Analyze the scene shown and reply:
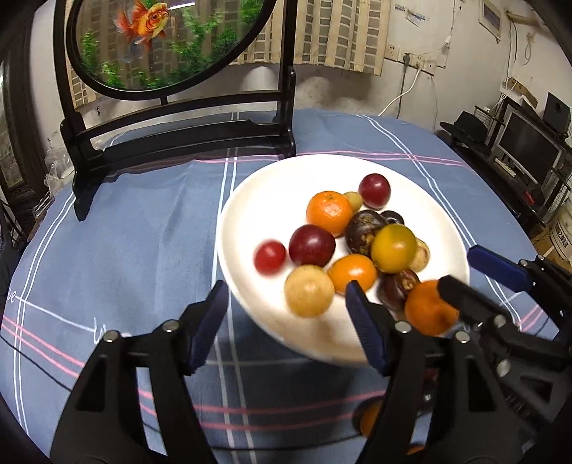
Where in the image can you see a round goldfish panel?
[161, 39]

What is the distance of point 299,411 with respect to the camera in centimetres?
11.2

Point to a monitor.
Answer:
[529,146]

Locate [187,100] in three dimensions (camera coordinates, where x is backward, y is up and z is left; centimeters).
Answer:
(-23.9, 17.0, 13.3)

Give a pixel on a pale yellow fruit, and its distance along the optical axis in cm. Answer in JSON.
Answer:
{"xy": [309, 291], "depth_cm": 14.4}

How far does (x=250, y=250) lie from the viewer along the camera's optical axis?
0.195 m

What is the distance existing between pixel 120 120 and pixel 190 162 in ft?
0.439

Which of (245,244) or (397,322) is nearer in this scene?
(397,322)

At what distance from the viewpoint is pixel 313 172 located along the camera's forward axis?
269 mm

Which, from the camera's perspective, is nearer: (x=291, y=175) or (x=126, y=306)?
(x=126, y=306)

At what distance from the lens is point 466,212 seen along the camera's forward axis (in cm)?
25.1

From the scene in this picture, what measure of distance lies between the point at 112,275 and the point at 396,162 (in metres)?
0.419

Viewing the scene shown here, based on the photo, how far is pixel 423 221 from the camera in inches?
9.04

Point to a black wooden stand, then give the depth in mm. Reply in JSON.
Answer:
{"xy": [179, 136], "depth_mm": 273}

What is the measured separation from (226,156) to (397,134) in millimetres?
347

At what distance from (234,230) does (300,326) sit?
0.102 metres

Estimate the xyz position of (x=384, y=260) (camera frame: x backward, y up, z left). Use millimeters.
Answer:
(-152, -26, -75)

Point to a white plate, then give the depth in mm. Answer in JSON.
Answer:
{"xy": [272, 186], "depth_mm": 246}

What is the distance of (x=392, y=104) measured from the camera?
0.851m

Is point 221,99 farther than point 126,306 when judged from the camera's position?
Yes

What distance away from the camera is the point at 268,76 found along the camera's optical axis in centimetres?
74.8

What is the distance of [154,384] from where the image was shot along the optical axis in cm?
4.3

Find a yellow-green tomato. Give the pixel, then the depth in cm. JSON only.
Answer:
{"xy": [393, 248], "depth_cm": 15.0}
